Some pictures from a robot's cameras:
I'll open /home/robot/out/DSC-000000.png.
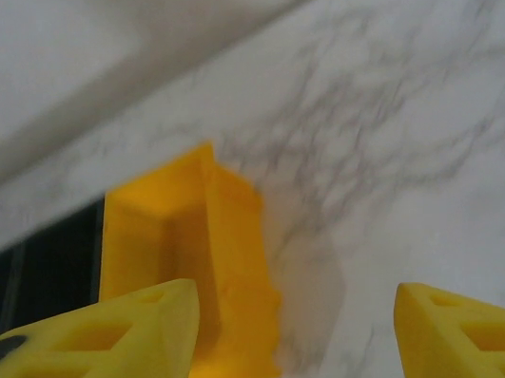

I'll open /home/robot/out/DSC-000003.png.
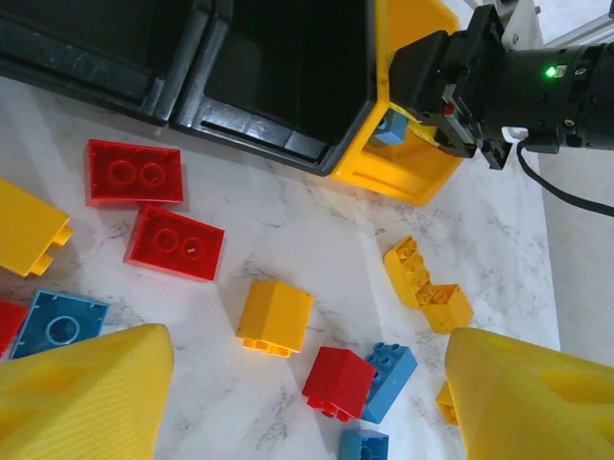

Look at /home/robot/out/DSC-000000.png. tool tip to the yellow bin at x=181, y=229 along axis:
25 cm.
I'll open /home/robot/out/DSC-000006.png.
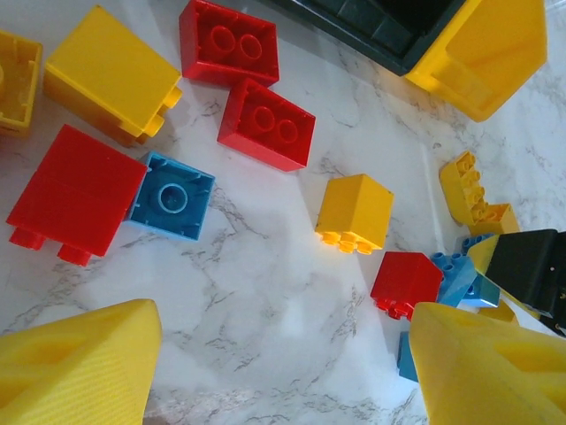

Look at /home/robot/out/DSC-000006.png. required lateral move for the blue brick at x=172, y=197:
Left.
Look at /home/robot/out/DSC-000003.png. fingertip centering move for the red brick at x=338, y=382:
2 cm to the right, then 14 cm down.
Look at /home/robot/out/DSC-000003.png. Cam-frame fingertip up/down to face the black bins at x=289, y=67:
Up.
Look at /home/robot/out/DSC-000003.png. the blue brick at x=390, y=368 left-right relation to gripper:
Right.
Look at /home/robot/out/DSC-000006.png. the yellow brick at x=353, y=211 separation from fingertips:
12 cm.
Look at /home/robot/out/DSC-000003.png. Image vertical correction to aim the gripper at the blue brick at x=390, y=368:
Down.
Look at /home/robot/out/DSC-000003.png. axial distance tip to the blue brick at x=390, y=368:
13 cm.
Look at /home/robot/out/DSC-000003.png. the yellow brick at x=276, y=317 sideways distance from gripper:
2 cm to the left.
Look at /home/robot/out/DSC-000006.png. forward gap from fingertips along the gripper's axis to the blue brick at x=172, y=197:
7 cm.
